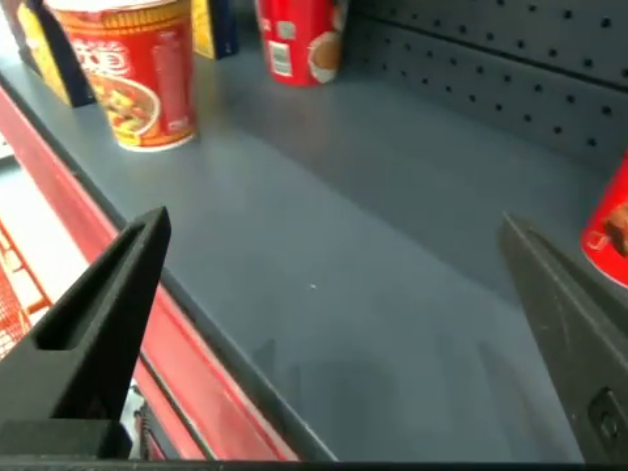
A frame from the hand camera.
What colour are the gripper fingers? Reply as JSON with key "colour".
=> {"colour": "black"}
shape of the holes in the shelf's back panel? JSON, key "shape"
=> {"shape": "round"}
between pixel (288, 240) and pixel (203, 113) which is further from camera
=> pixel (203, 113)
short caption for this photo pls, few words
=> Open gripper above a store shelf
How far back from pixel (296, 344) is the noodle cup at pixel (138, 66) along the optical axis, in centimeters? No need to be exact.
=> 7
